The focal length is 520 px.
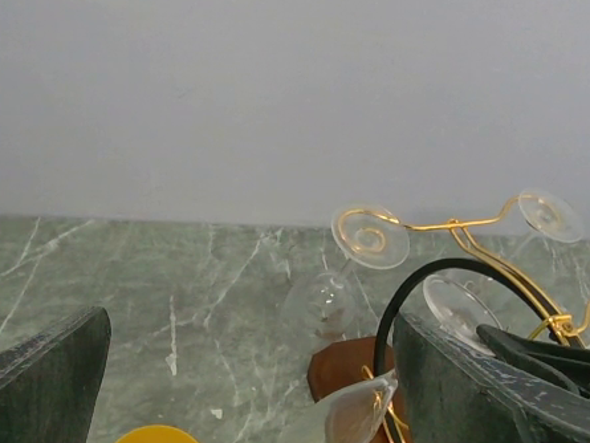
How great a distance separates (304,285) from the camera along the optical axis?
70.8 cm

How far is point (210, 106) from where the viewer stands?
57.5 cm

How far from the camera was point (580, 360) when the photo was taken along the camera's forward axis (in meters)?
0.302

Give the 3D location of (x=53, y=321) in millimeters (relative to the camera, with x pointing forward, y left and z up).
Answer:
(566, 275, -114)

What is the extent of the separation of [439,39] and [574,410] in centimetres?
54.1

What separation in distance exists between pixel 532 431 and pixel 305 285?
0.637 meters

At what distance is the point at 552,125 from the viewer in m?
0.706

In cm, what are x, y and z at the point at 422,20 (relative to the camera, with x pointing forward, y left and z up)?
(54.3, -12.7, 20.0)

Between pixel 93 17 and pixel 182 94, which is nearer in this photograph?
pixel 93 17

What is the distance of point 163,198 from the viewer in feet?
2.212

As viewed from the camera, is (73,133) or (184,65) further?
(73,133)

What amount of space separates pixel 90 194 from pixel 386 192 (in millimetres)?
403

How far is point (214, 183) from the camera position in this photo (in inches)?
26.40

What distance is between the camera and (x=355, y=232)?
440mm

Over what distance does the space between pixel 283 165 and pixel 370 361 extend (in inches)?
10.68

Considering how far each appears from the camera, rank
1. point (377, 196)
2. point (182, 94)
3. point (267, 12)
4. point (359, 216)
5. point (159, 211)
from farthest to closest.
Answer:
point (377, 196)
point (159, 211)
point (182, 94)
point (267, 12)
point (359, 216)

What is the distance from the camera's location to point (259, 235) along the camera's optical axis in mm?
743

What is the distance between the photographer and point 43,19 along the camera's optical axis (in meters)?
0.462

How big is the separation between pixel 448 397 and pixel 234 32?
1.537 ft

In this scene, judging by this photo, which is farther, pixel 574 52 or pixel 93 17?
pixel 574 52

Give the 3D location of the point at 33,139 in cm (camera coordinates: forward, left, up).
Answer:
(55.9, 28.9, 9.1)

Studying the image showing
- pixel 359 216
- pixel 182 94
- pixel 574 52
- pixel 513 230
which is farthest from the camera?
pixel 513 230

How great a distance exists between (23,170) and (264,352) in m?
0.359
